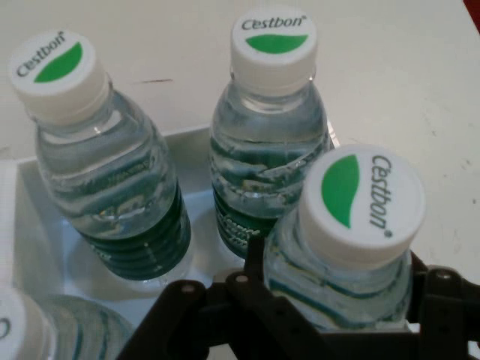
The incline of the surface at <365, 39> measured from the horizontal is 0 degrees.
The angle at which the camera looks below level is 59 degrees.
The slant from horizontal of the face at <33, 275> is 89 degrees.
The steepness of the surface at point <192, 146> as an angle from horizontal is 88 degrees.
